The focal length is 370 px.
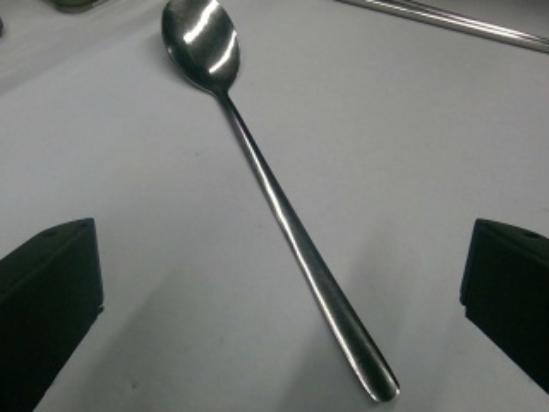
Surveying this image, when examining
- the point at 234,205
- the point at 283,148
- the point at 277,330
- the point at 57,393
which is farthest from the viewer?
the point at 283,148

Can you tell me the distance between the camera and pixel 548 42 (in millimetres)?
258

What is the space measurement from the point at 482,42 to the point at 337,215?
0.591 feet

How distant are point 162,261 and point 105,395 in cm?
4.2

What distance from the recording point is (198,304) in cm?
11.6

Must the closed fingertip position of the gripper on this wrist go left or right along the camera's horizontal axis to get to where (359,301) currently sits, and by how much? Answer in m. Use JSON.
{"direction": "right", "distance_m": 0.028}

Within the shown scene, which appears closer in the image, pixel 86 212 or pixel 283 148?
pixel 86 212

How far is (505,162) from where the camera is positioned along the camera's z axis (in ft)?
0.603

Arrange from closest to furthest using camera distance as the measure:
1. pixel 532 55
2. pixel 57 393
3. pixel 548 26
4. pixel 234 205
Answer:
pixel 57 393, pixel 234 205, pixel 532 55, pixel 548 26

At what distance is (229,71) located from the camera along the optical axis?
0.173 meters

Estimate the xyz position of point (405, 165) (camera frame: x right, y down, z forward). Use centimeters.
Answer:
(5.8, -1.8, 17.0)

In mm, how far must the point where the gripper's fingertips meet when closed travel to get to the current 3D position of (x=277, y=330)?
32

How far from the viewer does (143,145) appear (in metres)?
0.146

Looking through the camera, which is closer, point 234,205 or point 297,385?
point 297,385

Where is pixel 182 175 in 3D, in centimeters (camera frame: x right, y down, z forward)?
(-3.6, -1.2, 14.2)

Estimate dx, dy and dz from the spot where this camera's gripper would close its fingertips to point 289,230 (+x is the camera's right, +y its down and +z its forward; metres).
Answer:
(0.004, 0.002, 0.024)

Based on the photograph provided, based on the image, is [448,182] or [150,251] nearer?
[150,251]

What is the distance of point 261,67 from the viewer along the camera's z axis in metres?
0.187

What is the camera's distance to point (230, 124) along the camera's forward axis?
162mm

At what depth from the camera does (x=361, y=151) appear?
0.168 metres

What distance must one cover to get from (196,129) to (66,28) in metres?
0.091

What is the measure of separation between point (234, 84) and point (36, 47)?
0.306 feet

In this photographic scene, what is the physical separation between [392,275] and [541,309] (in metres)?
0.068

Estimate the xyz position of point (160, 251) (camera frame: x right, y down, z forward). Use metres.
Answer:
(-0.039, 0.015, 0.123)

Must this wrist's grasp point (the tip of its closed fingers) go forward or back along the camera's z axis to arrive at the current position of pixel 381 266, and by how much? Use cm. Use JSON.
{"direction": "forward", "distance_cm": 2.4}

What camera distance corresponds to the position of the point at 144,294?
4.51 inches

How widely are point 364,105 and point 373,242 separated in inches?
3.04
